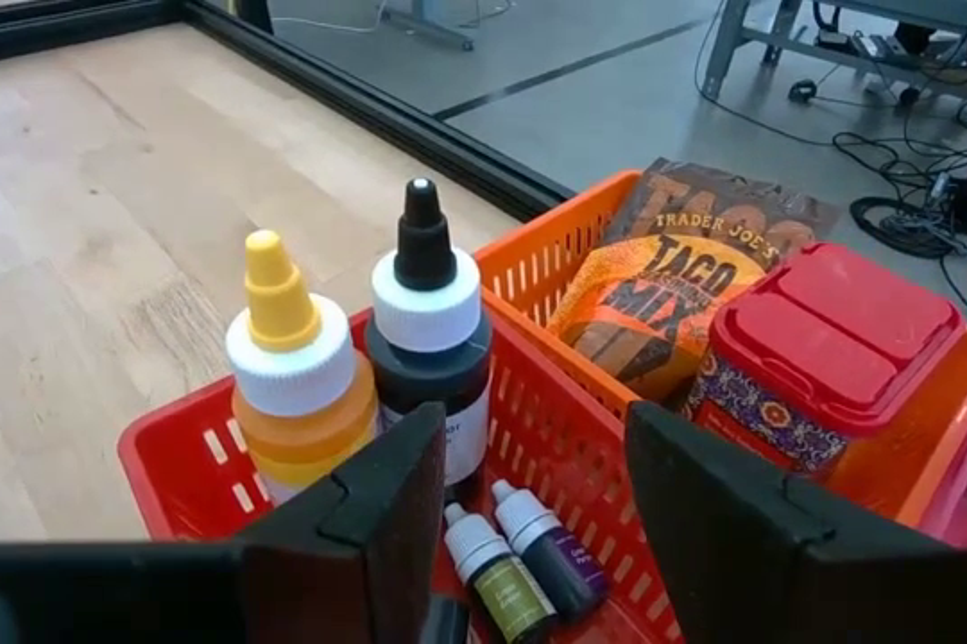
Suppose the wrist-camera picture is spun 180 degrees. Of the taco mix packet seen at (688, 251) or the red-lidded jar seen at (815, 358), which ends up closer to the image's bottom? the taco mix packet
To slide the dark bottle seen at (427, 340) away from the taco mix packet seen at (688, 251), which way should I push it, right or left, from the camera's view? left
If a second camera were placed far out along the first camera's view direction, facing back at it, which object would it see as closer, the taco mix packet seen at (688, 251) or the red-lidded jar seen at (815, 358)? the taco mix packet
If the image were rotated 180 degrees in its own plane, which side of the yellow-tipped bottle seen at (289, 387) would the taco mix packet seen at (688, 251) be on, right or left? left
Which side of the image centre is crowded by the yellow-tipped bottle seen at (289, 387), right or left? left
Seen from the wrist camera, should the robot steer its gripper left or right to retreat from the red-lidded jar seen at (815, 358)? left
